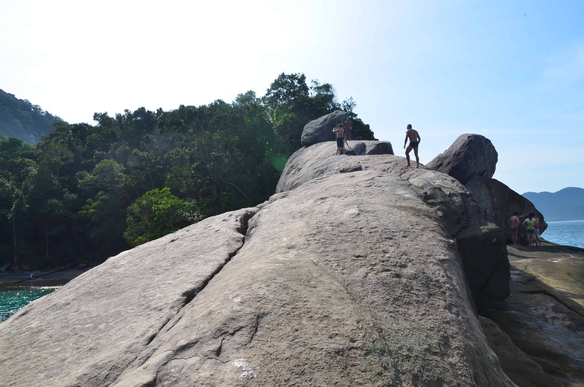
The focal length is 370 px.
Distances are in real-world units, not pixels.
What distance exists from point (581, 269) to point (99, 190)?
39.8 m

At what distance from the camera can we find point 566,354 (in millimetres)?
6316

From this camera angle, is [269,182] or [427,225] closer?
[427,225]

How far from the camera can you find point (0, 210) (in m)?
36.5

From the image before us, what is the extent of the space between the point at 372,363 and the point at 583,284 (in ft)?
30.1

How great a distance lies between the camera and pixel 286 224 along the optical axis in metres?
5.57

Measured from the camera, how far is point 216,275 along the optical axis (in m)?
4.70

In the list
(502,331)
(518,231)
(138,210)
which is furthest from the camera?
(138,210)

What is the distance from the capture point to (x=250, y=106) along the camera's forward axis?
120ft

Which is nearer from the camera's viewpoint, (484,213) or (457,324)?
(457,324)

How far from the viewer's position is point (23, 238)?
37.2 metres

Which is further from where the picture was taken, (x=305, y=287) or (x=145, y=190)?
(x=145, y=190)

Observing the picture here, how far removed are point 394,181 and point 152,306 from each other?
199 inches

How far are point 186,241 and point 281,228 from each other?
1.98 m

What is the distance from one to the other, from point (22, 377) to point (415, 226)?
493 cm

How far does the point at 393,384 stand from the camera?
2.77 m

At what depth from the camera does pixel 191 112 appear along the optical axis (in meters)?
32.2

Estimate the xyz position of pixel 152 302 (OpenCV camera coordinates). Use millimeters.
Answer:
(-1687, 1319, 4410)

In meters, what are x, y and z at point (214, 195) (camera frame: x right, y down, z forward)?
(-5.88, 0.11, 27.84)

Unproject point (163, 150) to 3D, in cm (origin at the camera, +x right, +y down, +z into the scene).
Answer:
(-1324, -444, 3772)

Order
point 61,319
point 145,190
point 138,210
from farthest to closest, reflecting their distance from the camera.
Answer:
point 145,190
point 138,210
point 61,319

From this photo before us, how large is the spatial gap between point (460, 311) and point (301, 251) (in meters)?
1.84

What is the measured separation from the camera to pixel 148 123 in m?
47.9
